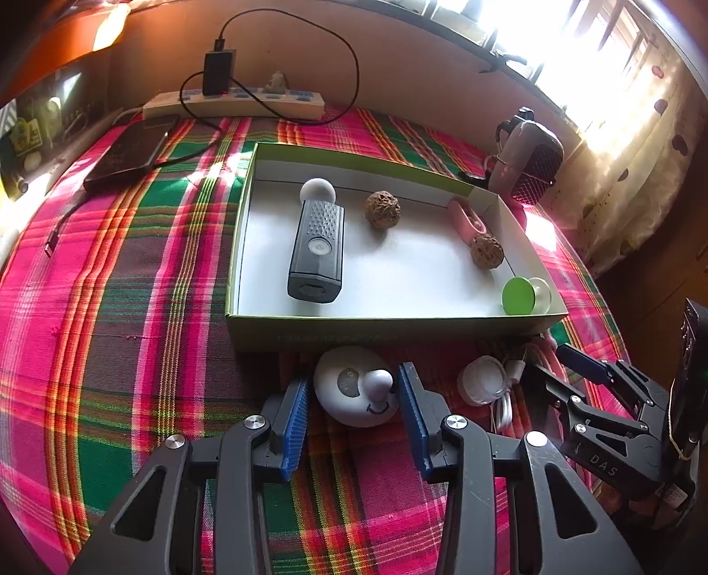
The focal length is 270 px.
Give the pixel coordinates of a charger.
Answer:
(217, 72)

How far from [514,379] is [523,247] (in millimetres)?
138

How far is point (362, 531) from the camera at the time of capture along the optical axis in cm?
9.1

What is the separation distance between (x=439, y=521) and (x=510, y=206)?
0.398 meters

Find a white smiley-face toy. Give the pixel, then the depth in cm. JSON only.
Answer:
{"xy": [350, 398], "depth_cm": 10.9}

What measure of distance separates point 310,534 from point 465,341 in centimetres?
14.3

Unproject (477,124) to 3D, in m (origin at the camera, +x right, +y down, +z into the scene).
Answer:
(0.258, -0.370, 0.441)

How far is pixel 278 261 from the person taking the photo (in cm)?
15.7

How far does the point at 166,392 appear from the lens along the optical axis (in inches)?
3.96

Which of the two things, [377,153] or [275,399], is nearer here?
[275,399]

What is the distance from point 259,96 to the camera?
0.268 m

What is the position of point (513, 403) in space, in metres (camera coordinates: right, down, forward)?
(0.108, 0.070, 0.152)

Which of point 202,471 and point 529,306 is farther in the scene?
point 529,306

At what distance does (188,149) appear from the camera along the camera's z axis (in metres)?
0.203

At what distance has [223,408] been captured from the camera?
0.106 m

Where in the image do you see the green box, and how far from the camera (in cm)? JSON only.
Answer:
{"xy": [390, 330], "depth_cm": 12.3}

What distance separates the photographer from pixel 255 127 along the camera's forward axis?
0.845 ft

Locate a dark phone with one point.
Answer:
[128, 155]

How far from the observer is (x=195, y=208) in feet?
0.533

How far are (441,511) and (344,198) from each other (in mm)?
224
